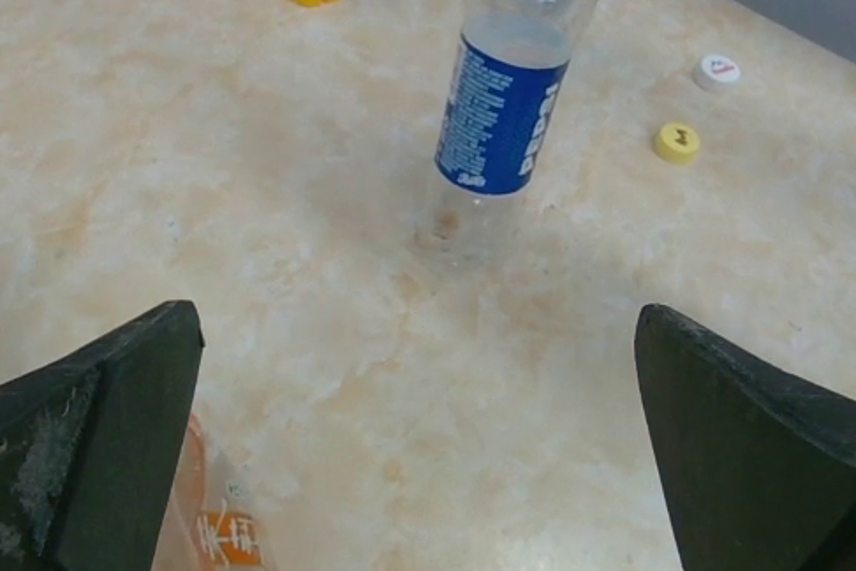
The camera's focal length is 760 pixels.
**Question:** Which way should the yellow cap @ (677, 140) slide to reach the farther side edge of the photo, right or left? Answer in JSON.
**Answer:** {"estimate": "left"}

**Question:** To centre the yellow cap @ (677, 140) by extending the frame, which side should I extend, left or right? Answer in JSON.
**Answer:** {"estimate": "right"}

